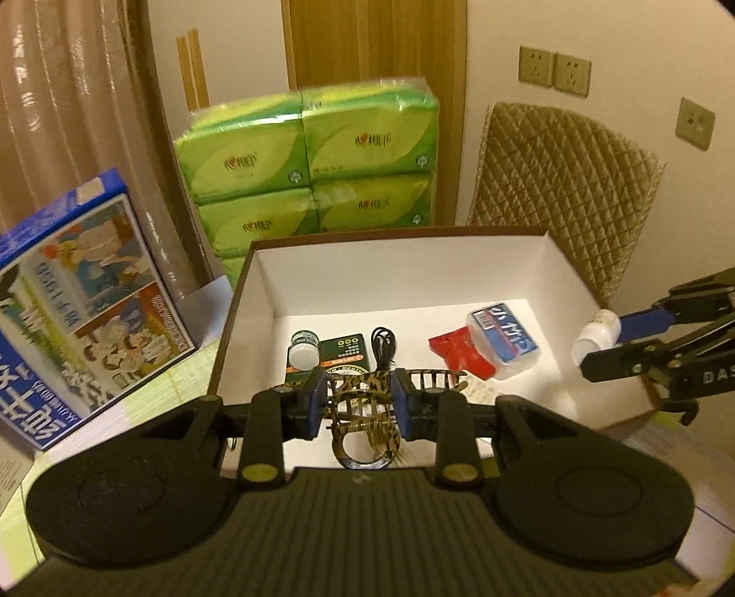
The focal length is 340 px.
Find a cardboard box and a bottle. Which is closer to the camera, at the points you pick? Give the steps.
Cardboard box: pixel (90, 324), depth: about 27.3 cm
Bottle: pixel (304, 343), depth: about 35.9 cm
Comparison: 27.3 < 35.9
Answer: cardboard box
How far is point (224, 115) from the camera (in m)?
0.301
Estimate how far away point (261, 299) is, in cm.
37.7
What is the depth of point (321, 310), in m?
0.434
